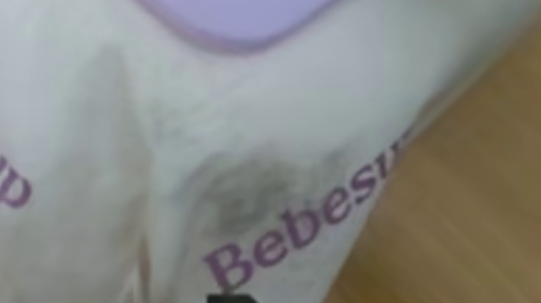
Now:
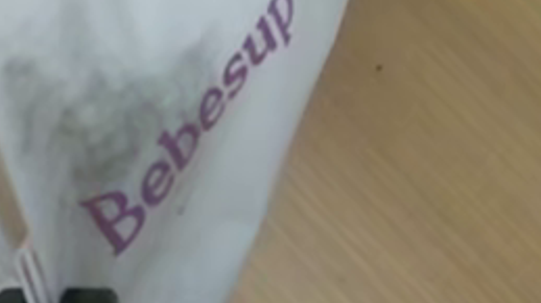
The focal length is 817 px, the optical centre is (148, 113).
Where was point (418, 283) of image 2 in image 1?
[416, 268]
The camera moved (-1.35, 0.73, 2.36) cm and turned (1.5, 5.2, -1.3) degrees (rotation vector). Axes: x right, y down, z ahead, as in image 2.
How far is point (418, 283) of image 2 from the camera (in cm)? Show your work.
Match in image 1: (416, 268)
Lens distortion: small
Corrected for the turn = (416, 268) rotated by (-1.5, -5.2, 1.3) degrees = (334, 291)
Disparity in x = 334 - 418 = -84 px
Pixels from centre = 334 - 148 = 186 px
Depth = (focal length * move right - pixels from centre * move ahead) / disparity = (817 * (-1.35) - 186 * 2.36) / (-84) = (-1102.95 - 438.96) / (-84) = -1541.91 / (-84) = 18.4 cm
